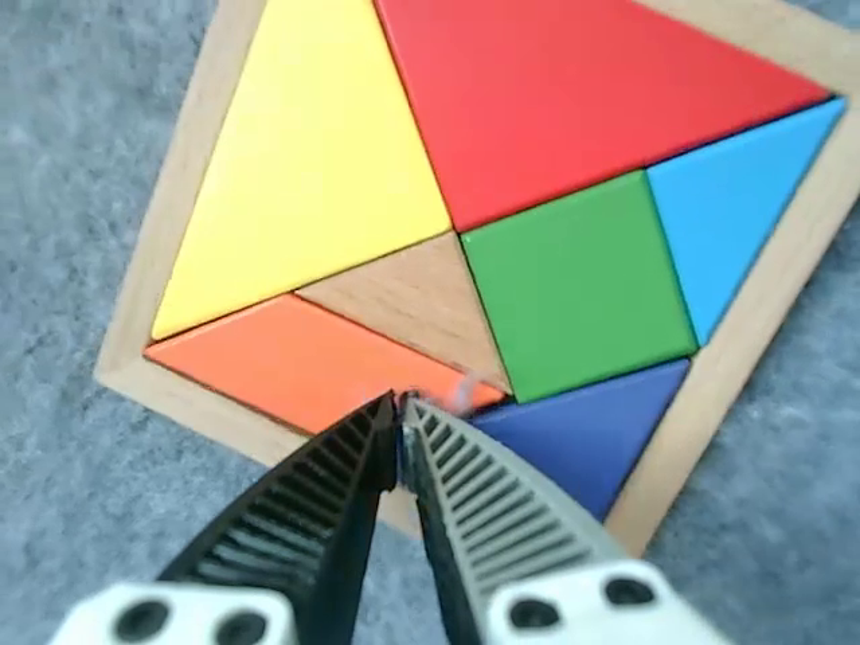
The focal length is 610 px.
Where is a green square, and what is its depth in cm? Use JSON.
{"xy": [574, 272], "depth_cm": 11.5}
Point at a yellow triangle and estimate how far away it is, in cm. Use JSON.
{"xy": [317, 187], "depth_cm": 11.9}
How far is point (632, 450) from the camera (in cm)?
12.2
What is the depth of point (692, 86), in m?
0.107
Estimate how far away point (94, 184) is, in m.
0.134
